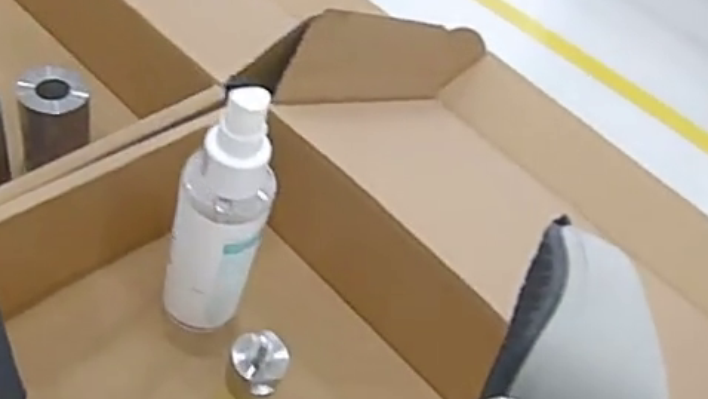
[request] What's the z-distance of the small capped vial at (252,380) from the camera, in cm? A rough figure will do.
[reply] About 30 centimeters
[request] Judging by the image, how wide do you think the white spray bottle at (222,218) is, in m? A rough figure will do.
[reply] About 0.04 meters
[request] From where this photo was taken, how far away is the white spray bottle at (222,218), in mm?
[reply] About 292 millimeters
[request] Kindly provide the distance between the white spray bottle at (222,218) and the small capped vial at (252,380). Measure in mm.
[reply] About 70 millimeters
